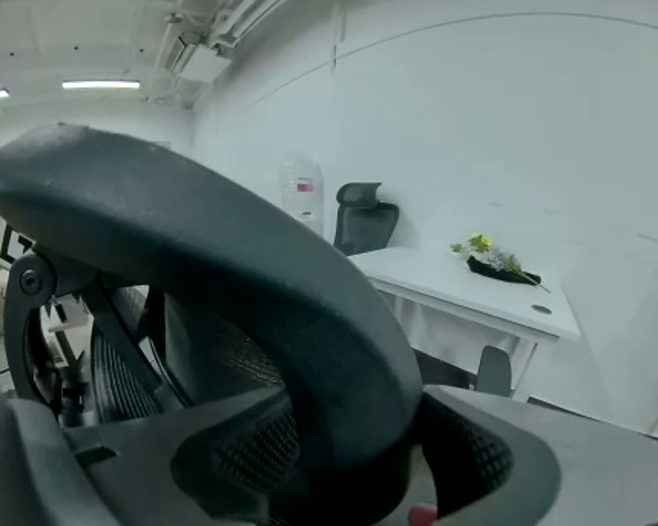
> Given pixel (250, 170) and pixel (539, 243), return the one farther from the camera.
Probably pixel (250, 170).
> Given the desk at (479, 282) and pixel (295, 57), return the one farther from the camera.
Probably pixel (295, 57).
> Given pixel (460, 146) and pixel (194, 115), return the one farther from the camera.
Probably pixel (194, 115).
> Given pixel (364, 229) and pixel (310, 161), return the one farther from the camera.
Probably pixel (310, 161).
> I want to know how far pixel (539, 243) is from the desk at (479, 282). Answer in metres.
The distance is about 0.48 meters.
